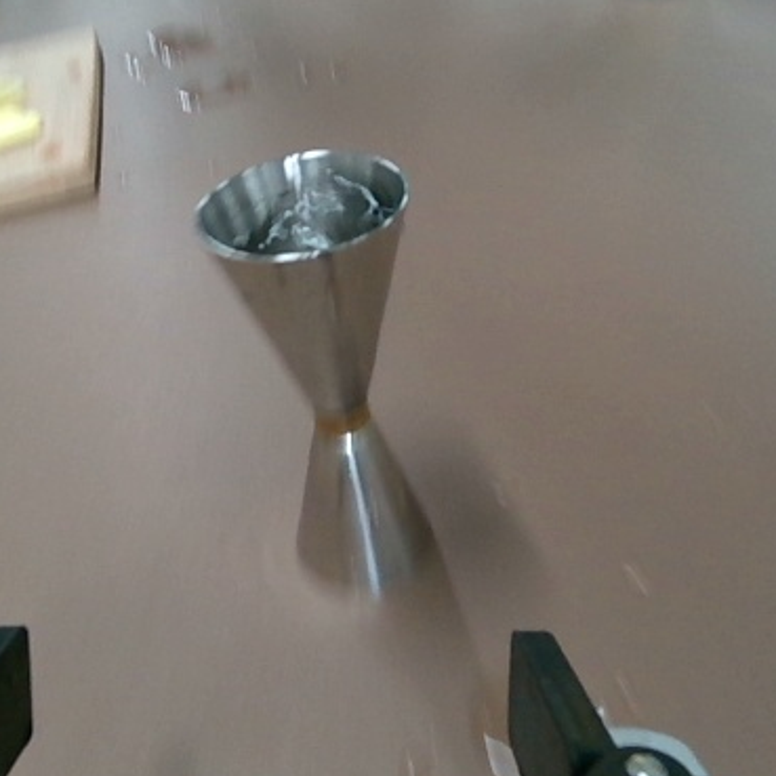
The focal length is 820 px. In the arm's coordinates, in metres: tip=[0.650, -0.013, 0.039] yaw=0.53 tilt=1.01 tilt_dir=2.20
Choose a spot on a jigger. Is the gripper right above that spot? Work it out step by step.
Jigger: at (322, 348)
Spot straight below the gripper: (315, 753)
Error right in the image ≈ 0.016 m
Error up in the image ≈ 0.055 m
Image right, in the arm's axes = (cos(yaw), sin(yaw)) = (cos(0.53), sin(0.53)) = (0.863, 0.506)
Image up, in the arm's axes = (-sin(yaw), cos(yaw)) = (-0.506, 0.863)
Move = error right · image right + error up · image up = 0.016 · (0.863, 0.506) + 0.055 · (-0.506, 0.863) = (-0.014, 0.056) m
New position = tip + move = (0.650, -0.013) + (-0.014, 0.056) = (0.636, 0.043) m
Distance to move = √((-0.014)² + 0.056²) = 0.058 m
Lined up (within 0.02 m)? 0.058 ≥ 0.02, so no
